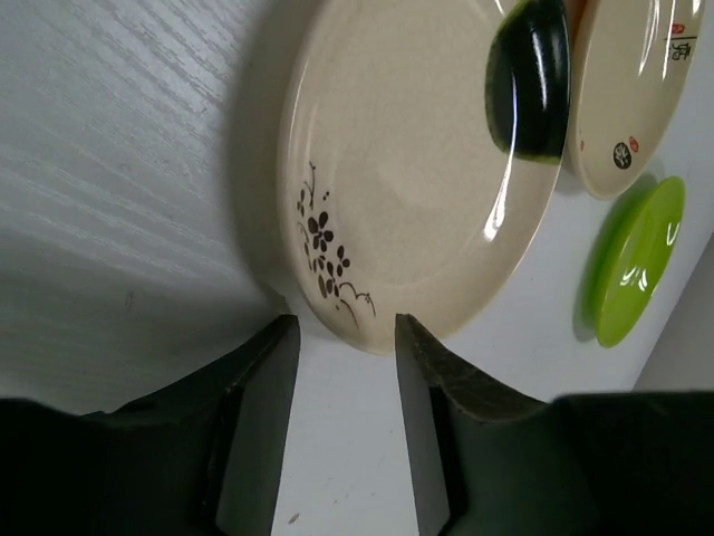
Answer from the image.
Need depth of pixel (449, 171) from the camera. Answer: Maybe 17.2 centimetres.
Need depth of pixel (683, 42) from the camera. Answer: Maybe 26.9 centimetres.
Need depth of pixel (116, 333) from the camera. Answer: Maybe 11.1 centimetres.
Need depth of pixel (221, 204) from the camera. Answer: Maybe 11.8 centimetres.
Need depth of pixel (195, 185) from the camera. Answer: Maybe 11.1 centimetres.
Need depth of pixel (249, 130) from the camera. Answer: Maybe 11.6 centimetres.
